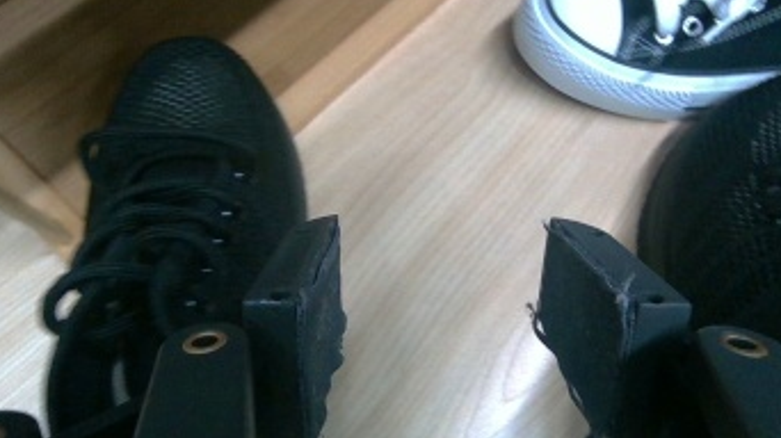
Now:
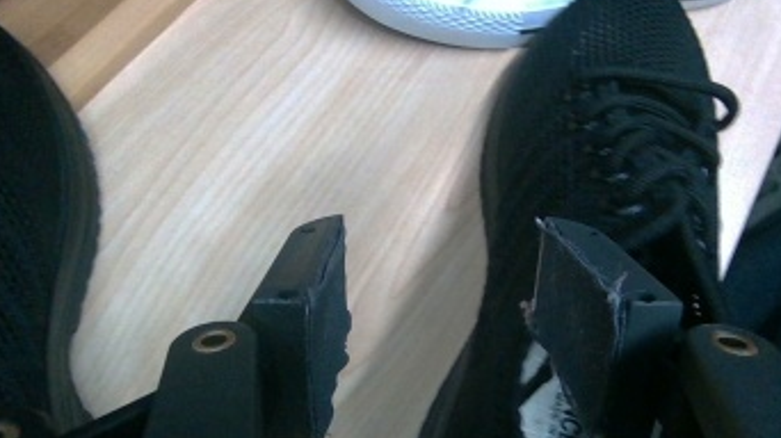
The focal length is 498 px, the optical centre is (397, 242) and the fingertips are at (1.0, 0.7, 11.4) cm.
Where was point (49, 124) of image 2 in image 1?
[284, 155]
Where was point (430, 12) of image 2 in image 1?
[607, 86]
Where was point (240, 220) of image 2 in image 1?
[423, 252]
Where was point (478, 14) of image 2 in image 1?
[651, 91]
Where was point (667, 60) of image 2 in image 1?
out of view
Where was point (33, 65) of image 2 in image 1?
[273, 103]
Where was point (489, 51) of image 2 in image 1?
[650, 122]
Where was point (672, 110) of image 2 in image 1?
out of view
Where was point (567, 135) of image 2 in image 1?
[758, 226]
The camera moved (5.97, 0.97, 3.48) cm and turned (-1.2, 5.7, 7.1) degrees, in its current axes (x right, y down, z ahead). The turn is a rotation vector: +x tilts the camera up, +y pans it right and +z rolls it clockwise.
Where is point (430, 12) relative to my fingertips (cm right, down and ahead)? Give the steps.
Same point in image 1: (607, 86)
Lens distortion: small
Without the rotation = (607, 86) rotated by (1.2, -5.7, -7.1) degrees = (532, 59)
Shift in x = 532 - 430 = 102 px
Pixels from centre = 532 - 397 = 135 px
Depth = (focal length · move right - pixels from centre · move ahead) / shift = (498 · 5.97 - 135 · 3.48) / 102 = (2973.06 - 469.8) / 102 = 2503.26 / 102 = 24.5 cm
Right of the camera = (x - centre x) · depth / focal length = (430 - 397) · 24.5 / 498 = 1.6 cm
Down from the camera = (y - centre y) · depth / focal length = (12 - 242) · 24.5 / 498 = -11.3 cm
Offset = (right, down, depth) - fingertips = (1.6, -11.3, 24.5) - (1.0, 0.7, 11.4) = (0.6, -12.0, 13.1) cm
Is that point where the fingertips would close? no
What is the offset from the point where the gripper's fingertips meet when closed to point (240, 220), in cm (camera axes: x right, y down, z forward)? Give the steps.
Same point in image 1: (423, 252)
Lens distortion: small
Without the rotation = (423, 252) rotated by (1.2, -5.7, -7.1) degrees = (374, 241)
Shift in x = 374 - 240 = 134 px
Pixels from centre = 374 - 397 = -23 px
Depth = (focal length · move right - pixels from centre · move ahead) / shift = (498 · 5.97 - (-23) · 3.48) / 134 = (2973.06 - (-80.04)) / 134 = 3053.1 / 134 = 22.8 cm
Right of the camera = (x - centre x) · depth / focal length = (240 - 397) · 22.8 / 498 = -7.2 cm
Down from the camera = (y - centre y) · depth / focal length = (220 - 242) · 22.8 / 498 = -1.0 cm
Offset = (right, down, depth) - fingertips = (-7.2, -1.0, 22.8) - (1.0, 0.7, 11.4) = (-8.2, -1.7, 11.4) cm
Is that point where the fingertips would close? no
